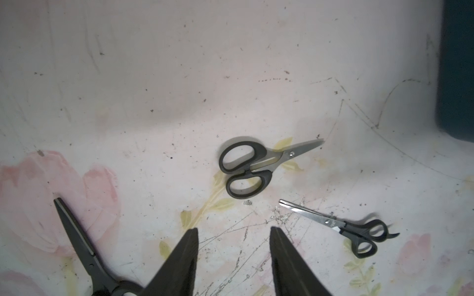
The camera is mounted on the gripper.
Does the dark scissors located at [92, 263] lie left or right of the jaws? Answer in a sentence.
For alignment with the dark scissors located at [92, 263], the direction of travel is left.
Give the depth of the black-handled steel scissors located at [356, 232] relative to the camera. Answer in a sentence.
The photo places the black-handled steel scissors located at [356, 232] at a depth of 0.209 meters.
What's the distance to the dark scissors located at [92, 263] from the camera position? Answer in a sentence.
In this image, the depth of the dark scissors located at [92, 263] is roughly 0.174 meters.
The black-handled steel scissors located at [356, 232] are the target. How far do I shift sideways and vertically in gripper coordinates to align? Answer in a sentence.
To center the black-handled steel scissors located at [356, 232] on the tool axis, the gripper moves 0.154 meters to the right and 0.100 meters down.
